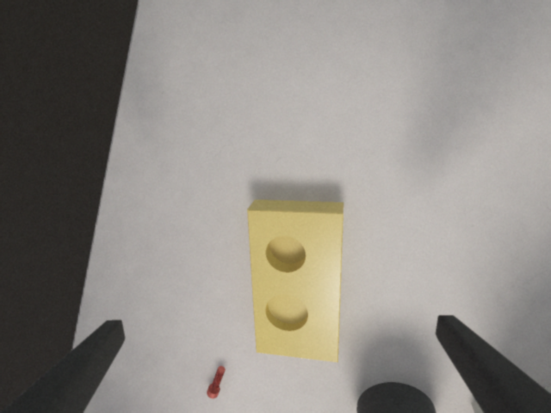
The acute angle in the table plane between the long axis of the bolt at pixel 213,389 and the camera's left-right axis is 71 deg.
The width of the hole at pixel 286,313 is 2 centimetres.
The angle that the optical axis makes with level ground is 67 deg.
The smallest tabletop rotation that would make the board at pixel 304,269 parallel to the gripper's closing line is 89 deg.
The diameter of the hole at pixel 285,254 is 2 centimetres.
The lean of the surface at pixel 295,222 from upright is 90 deg.
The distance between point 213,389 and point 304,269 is 11 centimetres.
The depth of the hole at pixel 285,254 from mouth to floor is 1 centimetre.
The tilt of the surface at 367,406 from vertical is 0 deg.
